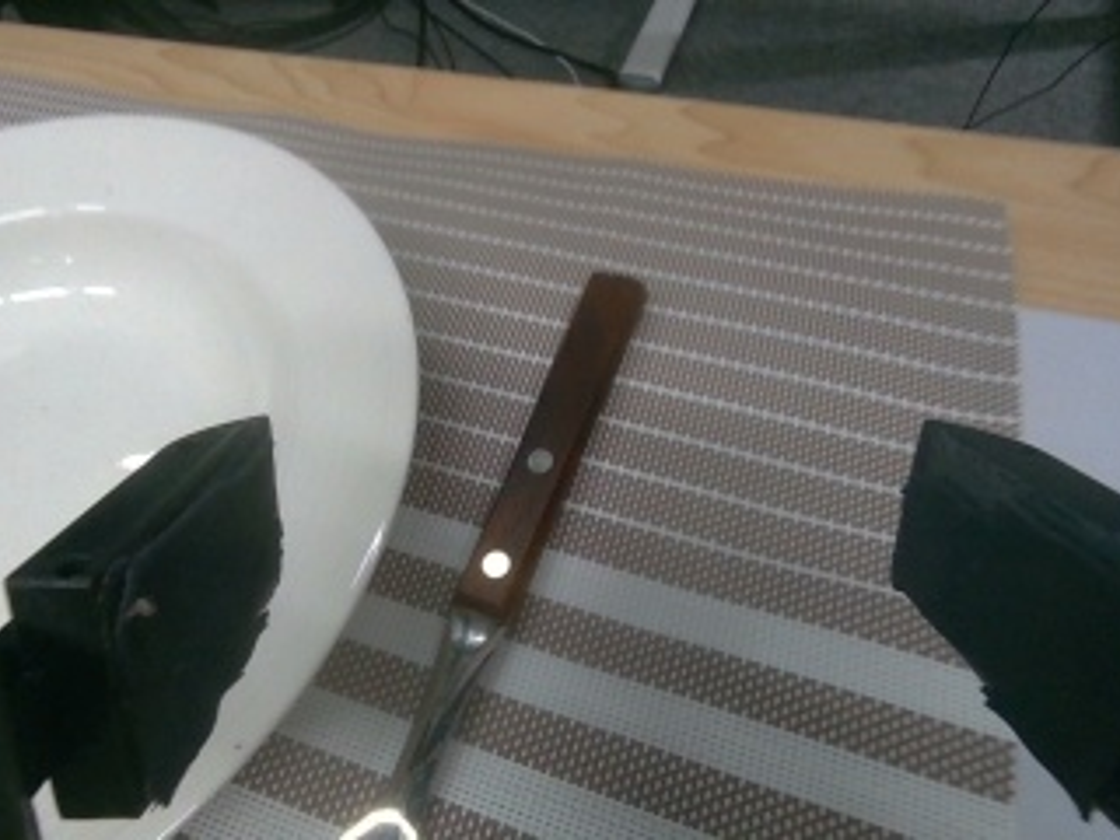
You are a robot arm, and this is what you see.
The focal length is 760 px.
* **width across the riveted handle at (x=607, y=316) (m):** 0.014
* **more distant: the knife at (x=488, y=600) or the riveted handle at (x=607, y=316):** riveted handle
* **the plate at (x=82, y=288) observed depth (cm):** 21.2
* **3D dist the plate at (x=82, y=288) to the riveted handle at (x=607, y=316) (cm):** 14.6
